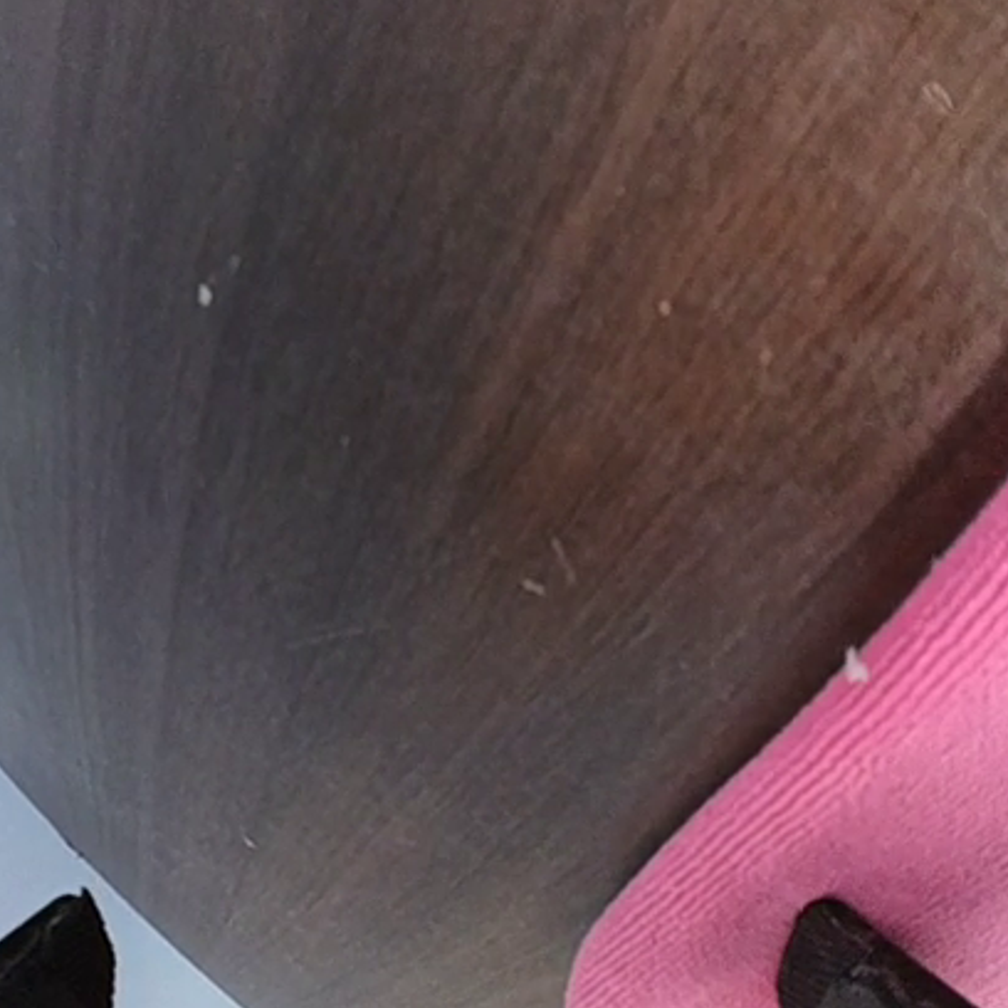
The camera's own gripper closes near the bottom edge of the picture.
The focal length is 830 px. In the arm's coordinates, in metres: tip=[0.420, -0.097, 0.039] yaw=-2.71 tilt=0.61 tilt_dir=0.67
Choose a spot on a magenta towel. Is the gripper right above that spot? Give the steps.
Magenta towel: at (996, 794)
Going straight down, the gripper lands at: (558, 816)
Error right in the image ≈ 0.048 m
Error up in the image ≈ 0.038 m
Image right, in the arm's axes = (cos(yaw), sin(yaw)) = (cos(-2.71), sin(-2.71)) = (-0.908, -0.418)
Image up, in the arm's axes = (-sin(yaw), cos(yaw)) = (0.418, -0.908)
Move = error right × image right + error up × image up = 0.048 × (-0.908, -0.418) + 0.038 × (0.418, -0.908) = (-0.028, -0.055) m
New position = tip + move = (0.420, -0.097) + (-0.028, -0.055) = (0.392, -0.152) m
Length of the move = √((-0.028)² + (-0.055)²) = 0.062 m
Lined up (within 0.02 m)? 0.062 ≥ 0.02, so no
